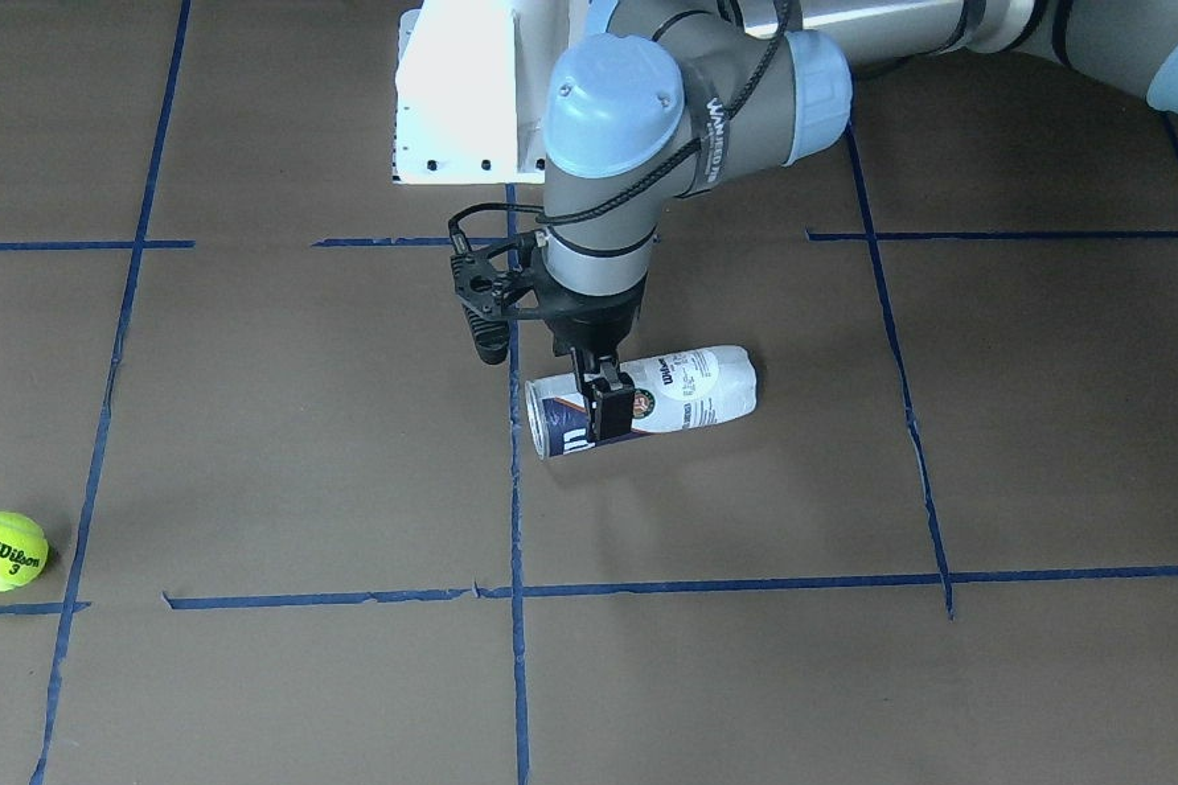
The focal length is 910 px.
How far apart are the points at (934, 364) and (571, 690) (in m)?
0.513
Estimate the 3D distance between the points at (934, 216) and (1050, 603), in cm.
45.5
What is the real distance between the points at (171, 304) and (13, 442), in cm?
20.0
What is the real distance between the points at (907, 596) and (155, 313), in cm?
79.5
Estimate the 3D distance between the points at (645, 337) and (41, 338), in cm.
61.3
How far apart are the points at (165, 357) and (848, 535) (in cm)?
69.8
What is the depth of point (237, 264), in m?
0.967
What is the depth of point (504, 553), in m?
0.846
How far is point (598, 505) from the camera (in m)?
0.873
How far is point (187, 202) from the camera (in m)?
0.996
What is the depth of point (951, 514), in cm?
88.6
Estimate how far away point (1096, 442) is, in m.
0.924
